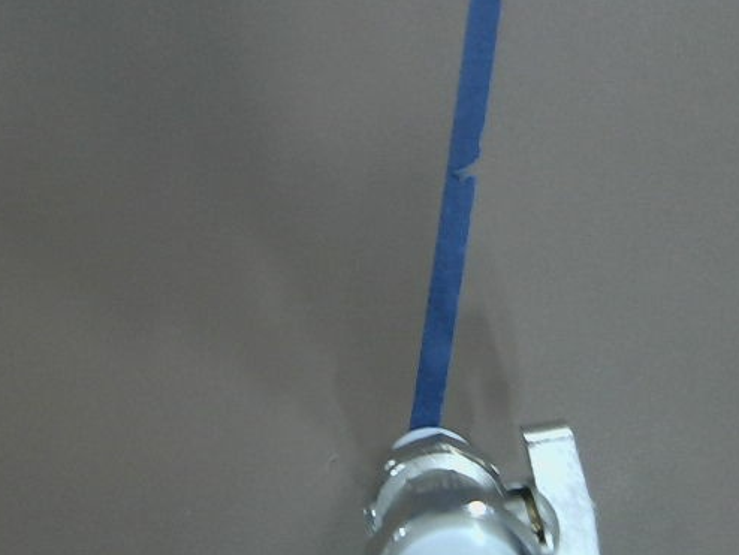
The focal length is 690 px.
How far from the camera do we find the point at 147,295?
8.98 inches

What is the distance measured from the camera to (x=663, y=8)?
21.0 centimetres

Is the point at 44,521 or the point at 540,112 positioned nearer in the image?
the point at 540,112

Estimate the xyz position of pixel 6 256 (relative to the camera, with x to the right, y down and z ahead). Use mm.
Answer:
(-115, -7, 228)

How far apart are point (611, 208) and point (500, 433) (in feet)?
0.27

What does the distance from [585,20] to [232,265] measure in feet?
0.45

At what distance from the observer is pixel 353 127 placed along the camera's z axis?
21.9cm

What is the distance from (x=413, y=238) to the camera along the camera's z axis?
22.3 centimetres

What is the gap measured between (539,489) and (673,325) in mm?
79

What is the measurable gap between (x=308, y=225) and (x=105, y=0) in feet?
0.30

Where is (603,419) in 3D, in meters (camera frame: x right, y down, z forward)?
(0.078, 0.047, 0.229)

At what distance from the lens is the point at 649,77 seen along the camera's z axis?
0.700ft

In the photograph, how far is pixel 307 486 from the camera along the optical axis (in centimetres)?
23.5

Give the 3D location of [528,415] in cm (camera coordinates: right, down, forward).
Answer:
(5.3, 4.6, 22.9)

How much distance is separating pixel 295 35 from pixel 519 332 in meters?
0.12

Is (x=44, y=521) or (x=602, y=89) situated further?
(x=44, y=521)

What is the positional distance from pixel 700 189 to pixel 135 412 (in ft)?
0.65

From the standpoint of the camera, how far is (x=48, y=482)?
0.24 metres

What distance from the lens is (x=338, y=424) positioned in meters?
0.23

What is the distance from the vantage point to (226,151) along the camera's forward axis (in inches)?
8.70
